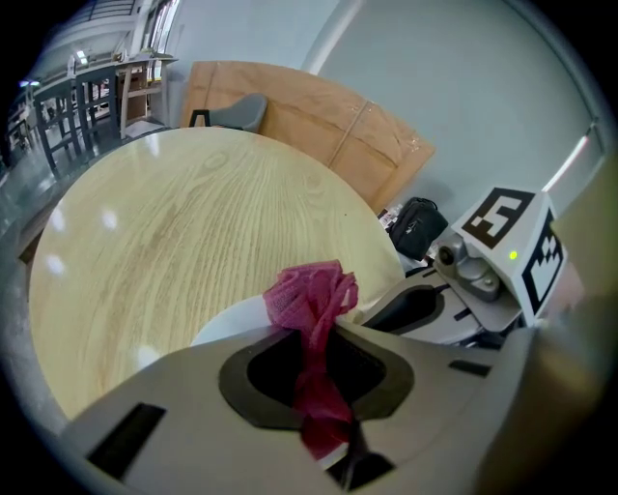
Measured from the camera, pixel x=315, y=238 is 20.0 cm away.
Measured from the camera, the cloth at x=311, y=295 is 9.0 cm away.
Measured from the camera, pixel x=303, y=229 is 20.0 cm away.
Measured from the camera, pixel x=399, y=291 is 12.3 cm away.
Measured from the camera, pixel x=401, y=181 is 65.6 cm away.
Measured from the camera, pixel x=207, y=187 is 16.2 cm away.
